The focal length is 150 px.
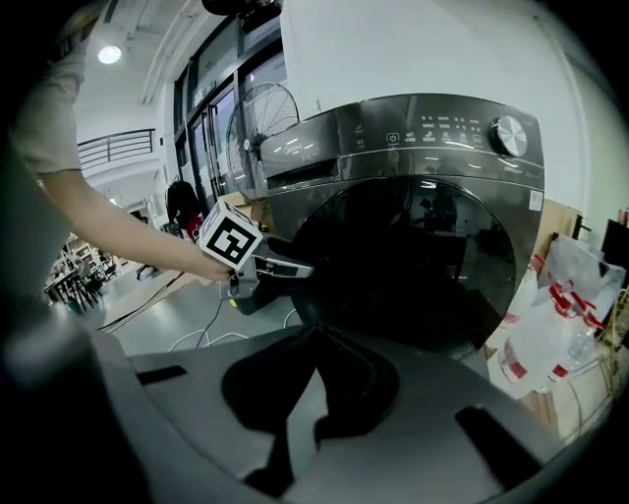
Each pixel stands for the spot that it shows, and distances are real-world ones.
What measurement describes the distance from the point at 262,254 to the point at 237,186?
85.60 inches

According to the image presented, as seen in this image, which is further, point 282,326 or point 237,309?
point 237,309

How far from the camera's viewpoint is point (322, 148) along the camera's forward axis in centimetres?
23.8

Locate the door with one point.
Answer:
(413, 256)

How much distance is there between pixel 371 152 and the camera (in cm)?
20.4

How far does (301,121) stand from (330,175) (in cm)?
13.2

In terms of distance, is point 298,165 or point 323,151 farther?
point 298,165

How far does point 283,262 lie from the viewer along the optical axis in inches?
9.71

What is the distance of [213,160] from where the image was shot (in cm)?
186.5

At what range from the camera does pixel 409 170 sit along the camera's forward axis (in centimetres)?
18.9

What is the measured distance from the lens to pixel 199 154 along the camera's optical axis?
203.6 cm

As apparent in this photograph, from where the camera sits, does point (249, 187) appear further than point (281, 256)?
Yes

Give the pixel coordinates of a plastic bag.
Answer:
(555, 325)

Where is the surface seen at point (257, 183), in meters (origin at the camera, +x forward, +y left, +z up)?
(1.685, 0.737, 0.847)

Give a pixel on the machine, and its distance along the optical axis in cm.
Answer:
(393,128), 17.3 cm

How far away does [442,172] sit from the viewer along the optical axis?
166mm

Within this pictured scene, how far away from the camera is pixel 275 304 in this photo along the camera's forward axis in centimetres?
102.5

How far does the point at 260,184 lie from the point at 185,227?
1873 mm

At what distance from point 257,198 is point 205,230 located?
123.0 cm

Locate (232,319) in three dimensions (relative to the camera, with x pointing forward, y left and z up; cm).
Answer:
(91.7, 60.1, -48.2)
